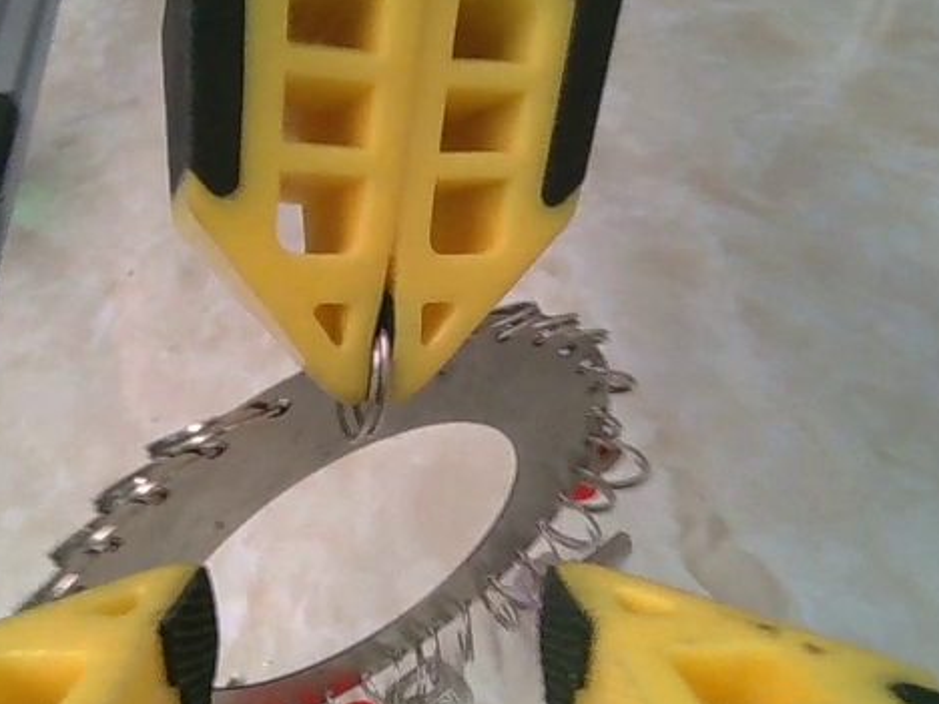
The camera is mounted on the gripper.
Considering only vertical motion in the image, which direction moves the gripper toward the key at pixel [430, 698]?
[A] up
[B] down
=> B
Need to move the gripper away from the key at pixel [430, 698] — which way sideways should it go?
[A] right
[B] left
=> B
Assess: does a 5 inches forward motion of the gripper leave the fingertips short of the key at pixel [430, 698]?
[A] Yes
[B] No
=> B
